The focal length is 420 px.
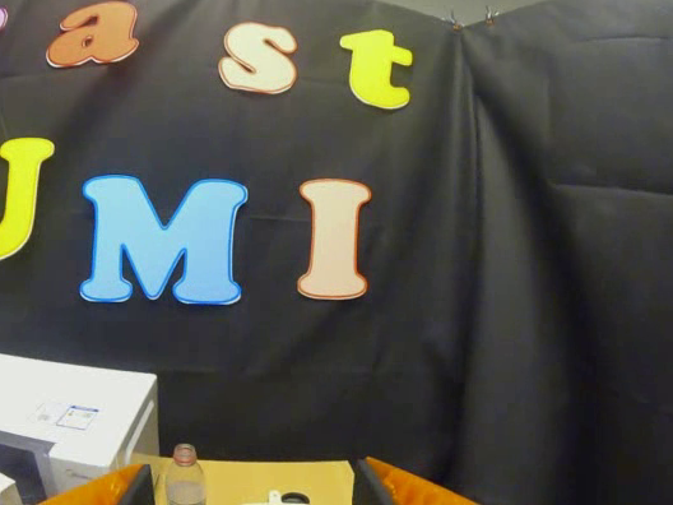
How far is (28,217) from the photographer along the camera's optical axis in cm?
67.6

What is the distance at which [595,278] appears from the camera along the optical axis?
2.161ft

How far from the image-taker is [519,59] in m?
0.867

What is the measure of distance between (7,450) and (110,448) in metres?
0.145

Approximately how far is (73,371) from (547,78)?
46.91 inches

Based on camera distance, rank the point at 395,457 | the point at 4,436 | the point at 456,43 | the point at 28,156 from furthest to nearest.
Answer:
the point at 456,43
the point at 395,457
the point at 28,156
the point at 4,436

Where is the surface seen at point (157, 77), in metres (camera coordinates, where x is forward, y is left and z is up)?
(0.784, 0.375, 0.466)

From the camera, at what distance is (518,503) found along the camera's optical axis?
24.30 inches

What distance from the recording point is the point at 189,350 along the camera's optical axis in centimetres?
80.0

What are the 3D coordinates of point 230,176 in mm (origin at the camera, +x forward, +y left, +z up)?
(843, 221, 188)

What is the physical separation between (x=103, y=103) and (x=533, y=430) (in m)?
1.172

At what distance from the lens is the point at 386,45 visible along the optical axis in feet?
3.241

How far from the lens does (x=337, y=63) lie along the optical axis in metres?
0.941

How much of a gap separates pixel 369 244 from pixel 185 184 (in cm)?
43.4

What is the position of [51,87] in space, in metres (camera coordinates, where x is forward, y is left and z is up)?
(0.687, 0.603, 0.455)

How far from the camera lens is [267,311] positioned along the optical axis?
86.0cm

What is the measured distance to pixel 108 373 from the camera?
0.564 metres

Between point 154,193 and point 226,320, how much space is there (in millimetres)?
345

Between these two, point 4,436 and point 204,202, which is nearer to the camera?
point 4,436

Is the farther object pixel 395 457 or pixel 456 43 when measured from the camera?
pixel 456 43

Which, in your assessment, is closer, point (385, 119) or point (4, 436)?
point (4, 436)

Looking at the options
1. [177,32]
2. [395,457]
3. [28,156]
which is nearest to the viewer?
[28,156]

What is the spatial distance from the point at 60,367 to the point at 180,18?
927mm
